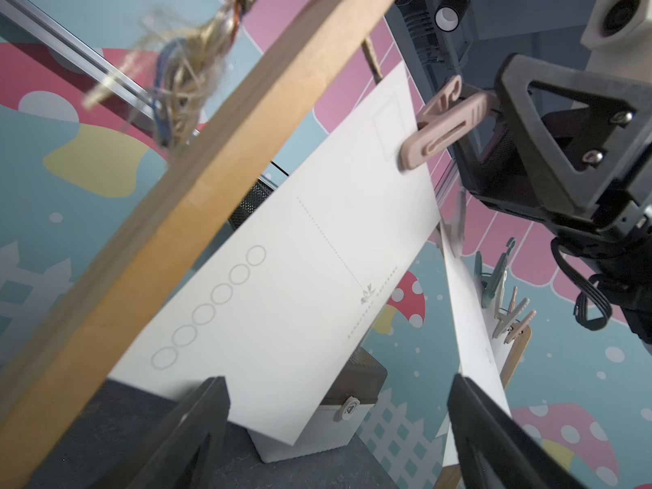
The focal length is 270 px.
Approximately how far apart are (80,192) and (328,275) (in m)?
0.48

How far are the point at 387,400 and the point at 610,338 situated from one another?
59.0 cm

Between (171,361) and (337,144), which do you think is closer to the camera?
(171,361)

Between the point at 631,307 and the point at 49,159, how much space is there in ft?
2.14

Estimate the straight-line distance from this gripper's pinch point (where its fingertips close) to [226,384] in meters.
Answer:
0.04

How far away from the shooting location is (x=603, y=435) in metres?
0.57

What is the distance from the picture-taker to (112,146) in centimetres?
42.6

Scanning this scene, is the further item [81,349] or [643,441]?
[643,441]

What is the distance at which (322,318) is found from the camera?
13.0 centimetres

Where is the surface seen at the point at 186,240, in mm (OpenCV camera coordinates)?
(-33, -1, 66)

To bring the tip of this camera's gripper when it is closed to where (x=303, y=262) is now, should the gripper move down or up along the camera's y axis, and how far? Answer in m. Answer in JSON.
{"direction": "up", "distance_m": 0.041}

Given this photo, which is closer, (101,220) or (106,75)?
(106,75)

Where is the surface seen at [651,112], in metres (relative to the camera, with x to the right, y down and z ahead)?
(0.150, -0.057, 0.119)

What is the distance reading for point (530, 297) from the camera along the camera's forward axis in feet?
2.41

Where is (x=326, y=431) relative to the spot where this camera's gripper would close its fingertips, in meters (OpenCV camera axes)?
(-0.001, 0.346, 0.529)

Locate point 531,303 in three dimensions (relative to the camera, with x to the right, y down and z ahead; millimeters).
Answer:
(561, 150, 727)

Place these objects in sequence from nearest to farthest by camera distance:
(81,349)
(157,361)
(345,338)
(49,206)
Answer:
(81,349) → (157,361) → (345,338) → (49,206)

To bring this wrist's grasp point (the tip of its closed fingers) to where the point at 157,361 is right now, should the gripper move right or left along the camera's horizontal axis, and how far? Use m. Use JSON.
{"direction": "left", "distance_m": 0.052}

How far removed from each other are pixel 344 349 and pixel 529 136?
0.14 meters

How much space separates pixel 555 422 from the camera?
2.043 feet

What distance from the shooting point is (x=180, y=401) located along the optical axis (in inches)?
3.58

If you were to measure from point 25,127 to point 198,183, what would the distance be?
0.49 m

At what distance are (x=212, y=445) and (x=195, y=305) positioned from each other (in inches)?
1.69

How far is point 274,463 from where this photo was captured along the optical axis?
1.803ft

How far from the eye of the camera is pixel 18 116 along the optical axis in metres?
0.36

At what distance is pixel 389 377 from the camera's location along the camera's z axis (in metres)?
0.89

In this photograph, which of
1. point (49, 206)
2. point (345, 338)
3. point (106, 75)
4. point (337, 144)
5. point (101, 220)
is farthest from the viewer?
point (101, 220)
